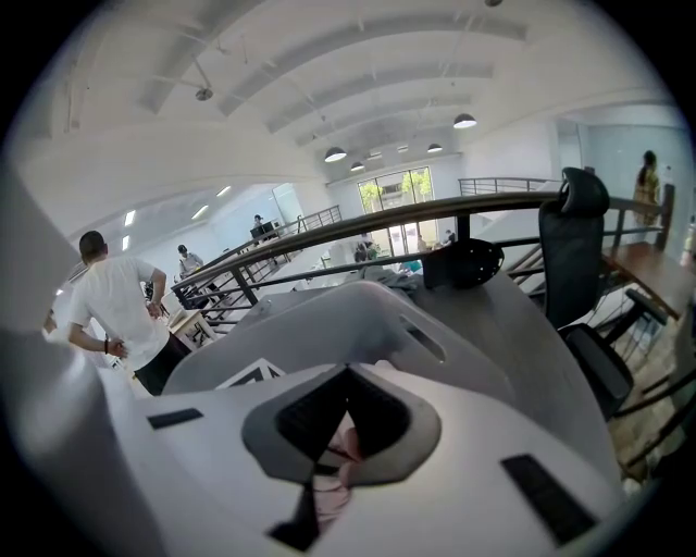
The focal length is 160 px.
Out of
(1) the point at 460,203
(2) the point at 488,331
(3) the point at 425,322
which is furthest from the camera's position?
(1) the point at 460,203

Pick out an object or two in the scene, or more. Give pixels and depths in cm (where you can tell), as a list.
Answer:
- black office chair (576, 261)
- white shirt (114, 309)
- dark railing (325, 239): 79.5 cm

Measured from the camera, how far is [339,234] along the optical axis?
2.501ft

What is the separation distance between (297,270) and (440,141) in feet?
21.258

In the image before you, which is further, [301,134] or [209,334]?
[301,134]

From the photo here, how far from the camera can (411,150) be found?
4.737 m

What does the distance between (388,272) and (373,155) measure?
20.787 feet

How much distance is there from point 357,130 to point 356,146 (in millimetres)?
691

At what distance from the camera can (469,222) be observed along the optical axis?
0.589 m

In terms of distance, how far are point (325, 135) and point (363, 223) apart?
5440 mm

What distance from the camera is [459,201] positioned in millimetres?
571

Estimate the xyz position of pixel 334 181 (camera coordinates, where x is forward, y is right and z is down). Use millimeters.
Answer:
(5951, -623, -3977)

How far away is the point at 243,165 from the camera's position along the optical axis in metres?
2.537

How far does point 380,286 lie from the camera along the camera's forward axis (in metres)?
0.233

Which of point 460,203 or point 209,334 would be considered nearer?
point 460,203

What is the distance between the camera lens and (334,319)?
25.3 cm

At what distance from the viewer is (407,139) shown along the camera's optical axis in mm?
4394

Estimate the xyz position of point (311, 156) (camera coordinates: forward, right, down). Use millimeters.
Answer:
(4964, -1381, -4466)
